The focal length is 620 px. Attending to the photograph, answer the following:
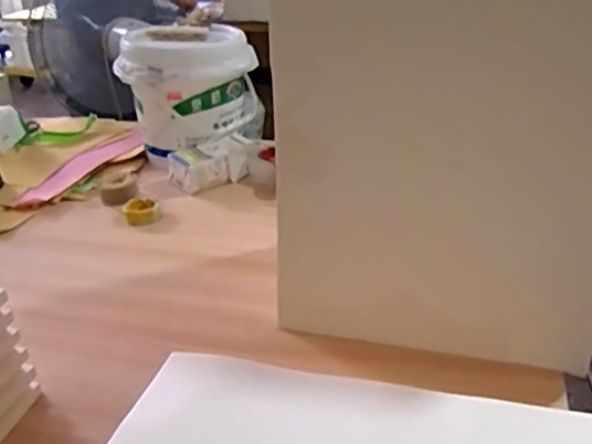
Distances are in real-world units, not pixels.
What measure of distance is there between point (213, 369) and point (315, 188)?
11.09 inches

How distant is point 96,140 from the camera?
133.4cm

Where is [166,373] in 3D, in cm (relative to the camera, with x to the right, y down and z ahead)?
(-11.0, 12.9, 52.5)

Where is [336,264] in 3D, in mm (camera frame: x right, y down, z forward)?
(50, 53, 772)

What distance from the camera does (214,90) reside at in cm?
118.7

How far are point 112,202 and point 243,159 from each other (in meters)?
0.261

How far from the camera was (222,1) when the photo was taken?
2.673m

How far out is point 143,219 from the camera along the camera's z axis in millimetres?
1053

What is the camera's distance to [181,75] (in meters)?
1.154

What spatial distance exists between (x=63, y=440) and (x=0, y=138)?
82.8 cm

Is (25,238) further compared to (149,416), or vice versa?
(25,238)

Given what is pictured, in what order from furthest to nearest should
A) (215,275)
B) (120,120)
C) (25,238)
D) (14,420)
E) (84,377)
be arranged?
(120,120) → (25,238) → (215,275) → (84,377) → (14,420)

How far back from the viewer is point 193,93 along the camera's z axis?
3.850 feet

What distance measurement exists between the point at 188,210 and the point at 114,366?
1.302ft

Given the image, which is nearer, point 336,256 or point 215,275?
point 336,256

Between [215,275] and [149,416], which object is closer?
[149,416]

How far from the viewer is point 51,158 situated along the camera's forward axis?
1.260 m

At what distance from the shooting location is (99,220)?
42.02 inches

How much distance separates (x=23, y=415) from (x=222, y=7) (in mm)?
2323

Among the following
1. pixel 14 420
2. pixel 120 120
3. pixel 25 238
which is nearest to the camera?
pixel 14 420

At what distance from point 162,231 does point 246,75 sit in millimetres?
364

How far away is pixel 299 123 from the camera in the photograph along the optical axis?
2.282ft

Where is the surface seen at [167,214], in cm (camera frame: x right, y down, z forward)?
(-22.2, -1.2, 107.1)
